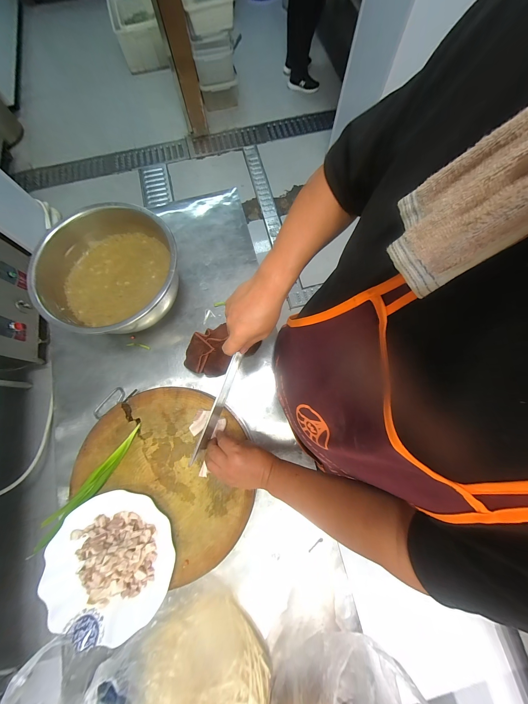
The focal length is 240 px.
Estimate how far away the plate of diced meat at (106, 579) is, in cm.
41.7
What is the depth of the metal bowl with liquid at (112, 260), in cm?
59.2
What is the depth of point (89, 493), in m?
0.45
